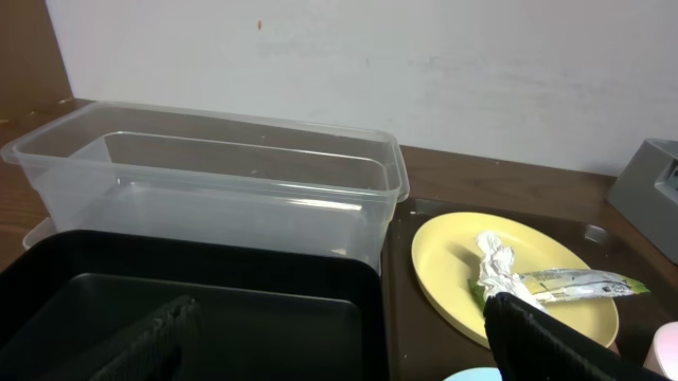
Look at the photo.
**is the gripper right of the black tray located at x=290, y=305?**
Yes.

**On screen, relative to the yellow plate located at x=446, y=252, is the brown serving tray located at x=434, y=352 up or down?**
Down.

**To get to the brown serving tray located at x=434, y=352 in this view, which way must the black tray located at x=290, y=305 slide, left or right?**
Right.

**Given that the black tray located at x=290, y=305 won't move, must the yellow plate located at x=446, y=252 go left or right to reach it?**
Left.

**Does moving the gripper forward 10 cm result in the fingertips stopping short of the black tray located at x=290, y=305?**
Yes.

